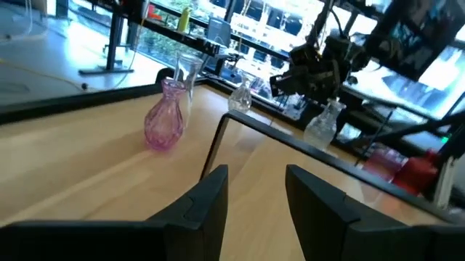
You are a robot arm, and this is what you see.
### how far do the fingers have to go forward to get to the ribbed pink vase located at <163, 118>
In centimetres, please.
25.2cm

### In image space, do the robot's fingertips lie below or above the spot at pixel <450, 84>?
Below

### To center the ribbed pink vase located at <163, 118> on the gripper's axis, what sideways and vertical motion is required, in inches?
Left by 4.7in, down by 1.9in

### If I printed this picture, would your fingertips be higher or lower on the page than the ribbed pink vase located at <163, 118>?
Lower

